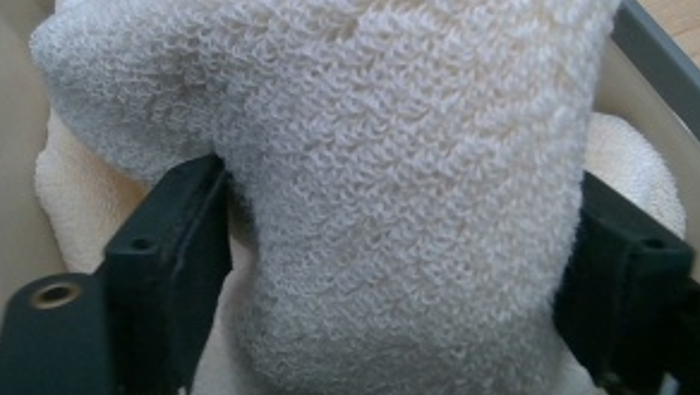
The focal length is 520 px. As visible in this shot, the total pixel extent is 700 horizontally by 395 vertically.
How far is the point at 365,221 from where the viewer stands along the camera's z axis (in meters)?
0.076

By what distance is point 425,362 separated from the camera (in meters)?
0.083

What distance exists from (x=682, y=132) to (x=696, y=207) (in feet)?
0.069

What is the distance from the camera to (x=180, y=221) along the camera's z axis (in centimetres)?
7.4

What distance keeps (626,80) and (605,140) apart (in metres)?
0.024

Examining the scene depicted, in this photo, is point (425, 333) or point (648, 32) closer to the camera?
point (425, 333)

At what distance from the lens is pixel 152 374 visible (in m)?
0.071

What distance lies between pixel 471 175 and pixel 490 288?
18 mm

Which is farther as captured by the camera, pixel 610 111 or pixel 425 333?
pixel 610 111

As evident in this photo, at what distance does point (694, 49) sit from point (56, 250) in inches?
11.55

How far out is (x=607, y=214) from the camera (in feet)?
0.260

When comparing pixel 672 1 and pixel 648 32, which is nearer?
pixel 648 32

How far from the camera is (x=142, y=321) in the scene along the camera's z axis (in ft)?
0.224

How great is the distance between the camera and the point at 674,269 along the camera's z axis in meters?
0.071

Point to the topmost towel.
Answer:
(387, 152)

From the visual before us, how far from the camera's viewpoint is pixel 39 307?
63 mm

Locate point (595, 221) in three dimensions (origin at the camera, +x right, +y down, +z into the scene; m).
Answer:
(0.035, 0.003, 0.078)

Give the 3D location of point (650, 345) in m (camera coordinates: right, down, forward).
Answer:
(0.041, 0.020, 0.075)
